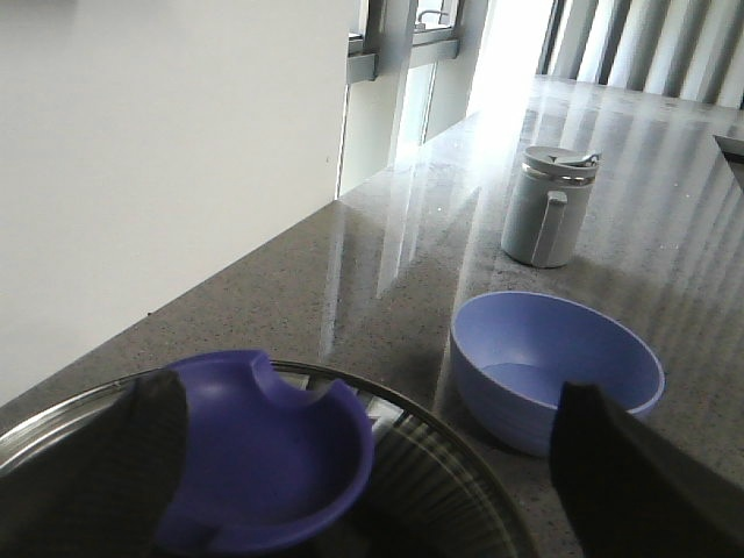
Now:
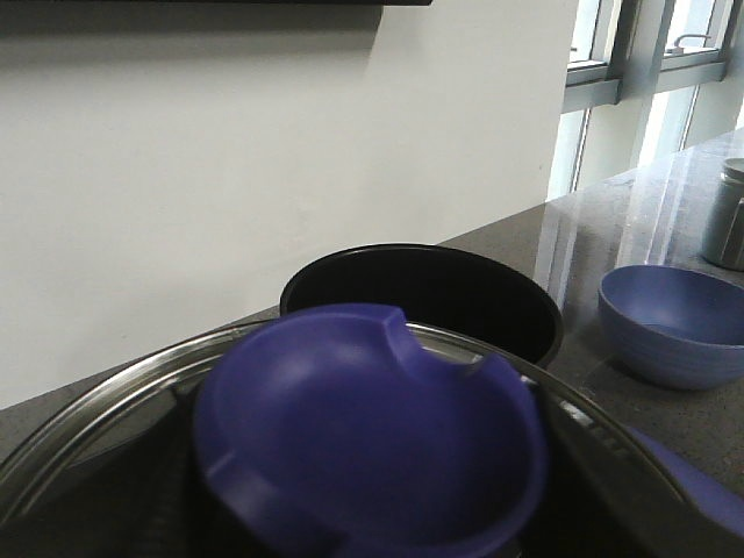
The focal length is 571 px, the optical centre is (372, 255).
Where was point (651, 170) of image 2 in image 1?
[427, 153]
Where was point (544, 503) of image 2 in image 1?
on the gripper
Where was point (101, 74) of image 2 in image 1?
out of view
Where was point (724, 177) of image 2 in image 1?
[526, 168]
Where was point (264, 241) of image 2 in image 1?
out of view
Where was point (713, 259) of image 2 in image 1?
[520, 258]
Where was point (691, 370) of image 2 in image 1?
hidden
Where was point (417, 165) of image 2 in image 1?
[175, 172]
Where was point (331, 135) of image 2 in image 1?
[15, 136]
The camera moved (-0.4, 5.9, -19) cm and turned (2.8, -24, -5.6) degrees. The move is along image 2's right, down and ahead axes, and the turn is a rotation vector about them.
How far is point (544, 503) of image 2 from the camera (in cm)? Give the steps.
Match in image 1: it moves with the camera, so can't triangulate
Depth ≈ 8.6 cm
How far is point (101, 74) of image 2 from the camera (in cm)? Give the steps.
Match in image 1: out of view, so can't triangulate
Depth ≈ 41.9 cm
